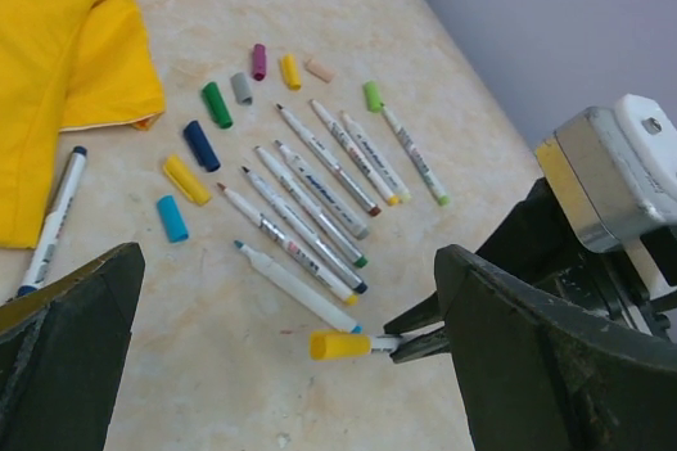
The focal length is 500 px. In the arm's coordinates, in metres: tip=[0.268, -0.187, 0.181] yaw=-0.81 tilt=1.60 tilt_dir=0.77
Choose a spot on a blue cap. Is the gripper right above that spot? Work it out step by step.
Blue cap: at (167, 206)
Where the gripper would land: (125, 415)
Gap right in the picture ≈ -0.005 m (measured in the arm's xy plane; from this camera angle, the point appears right of the landing spot)
Gap up in the picture ≈ 0.129 m
Picture right, in the arm's axes = (cos(yaw), sin(yaw)) = (cos(-0.81), sin(-0.81)) = (0.689, -0.724)
Picture up, in the arm's axes = (-sin(yaw), cos(yaw)) = (0.724, 0.689)
Move = gap right * picture right + gap up * picture up = -0.005 * (0.689, -0.724) + 0.129 * (0.724, 0.689) = (0.090, 0.093) m
New position = tip + move = (0.268, -0.187) + (0.090, 0.093) = (0.358, -0.094) m
Length of the move = sqrt(0.090^2 + 0.093^2) = 0.129 m
Lined up (within 0.02 m)? 0.129 >= 0.02, so no
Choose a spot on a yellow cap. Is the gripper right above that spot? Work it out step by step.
Yellow cap: at (175, 170)
Where the gripper would land: (125, 415)
Gap right in the picture ≈ -0.005 m (measured in the arm's xy plane; from this camera angle, the point appears right of the landing spot)
Gap up in the picture ≈ 0.160 m
Picture right, in the arm's axes = (cos(yaw), sin(yaw)) = (cos(-0.81), sin(-0.81)) = (0.689, -0.724)
Picture up, in the arm's axes = (-sin(yaw), cos(yaw)) = (0.724, 0.689)
Move = gap right * picture right + gap up * picture up = -0.005 * (0.689, -0.724) + 0.160 * (0.724, 0.689) = (0.112, 0.114) m
New position = tip + move = (0.268, -0.187) + (0.112, 0.114) = (0.380, -0.073) m
Length of the move = sqrt(0.112^2 + 0.114^2) = 0.160 m
Lined up (within 0.02 m)? 0.160 >= 0.02, so no
